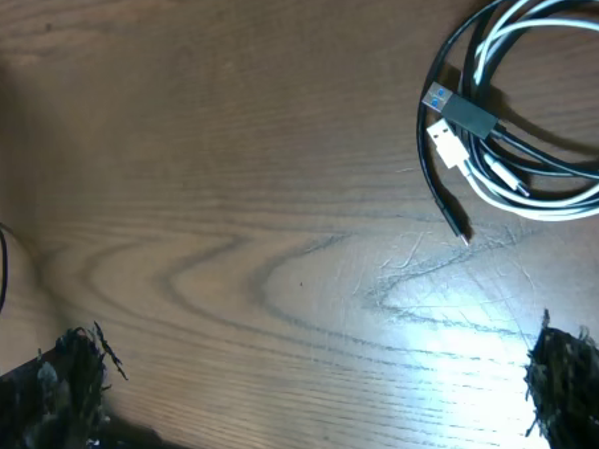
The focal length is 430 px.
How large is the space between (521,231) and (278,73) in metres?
0.180

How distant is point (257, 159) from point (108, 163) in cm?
16.0

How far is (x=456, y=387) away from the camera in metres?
0.271

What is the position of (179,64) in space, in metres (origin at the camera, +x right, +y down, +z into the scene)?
(-0.091, -0.122, 0.324)

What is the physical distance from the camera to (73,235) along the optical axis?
42.8 cm

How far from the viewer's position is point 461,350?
26.5 cm

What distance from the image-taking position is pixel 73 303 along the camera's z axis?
45.0 centimetres

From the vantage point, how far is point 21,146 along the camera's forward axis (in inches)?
17.32

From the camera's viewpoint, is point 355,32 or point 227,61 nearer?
point 355,32

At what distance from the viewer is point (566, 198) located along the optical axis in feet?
0.724

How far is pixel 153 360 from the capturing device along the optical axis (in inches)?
16.00

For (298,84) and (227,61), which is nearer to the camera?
(298,84)

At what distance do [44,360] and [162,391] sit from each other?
0.361m

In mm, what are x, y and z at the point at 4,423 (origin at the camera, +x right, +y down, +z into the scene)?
(-48, 32, 71)

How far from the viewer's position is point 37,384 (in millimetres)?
78

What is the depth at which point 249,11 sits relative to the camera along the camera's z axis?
288 millimetres

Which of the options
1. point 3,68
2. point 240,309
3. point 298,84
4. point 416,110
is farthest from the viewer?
point 3,68

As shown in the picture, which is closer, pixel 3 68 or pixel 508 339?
pixel 508 339

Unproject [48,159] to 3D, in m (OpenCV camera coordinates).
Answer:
(-0.247, -0.064, 0.423)

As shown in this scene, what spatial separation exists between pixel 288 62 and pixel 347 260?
0.137 metres

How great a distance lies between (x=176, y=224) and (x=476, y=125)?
24.4 centimetres

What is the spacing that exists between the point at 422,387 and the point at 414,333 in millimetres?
38

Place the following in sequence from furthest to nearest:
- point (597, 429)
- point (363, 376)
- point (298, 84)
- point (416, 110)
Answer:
point (363, 376)
point (298, 84)
point (416, 110)
point (597, 429)
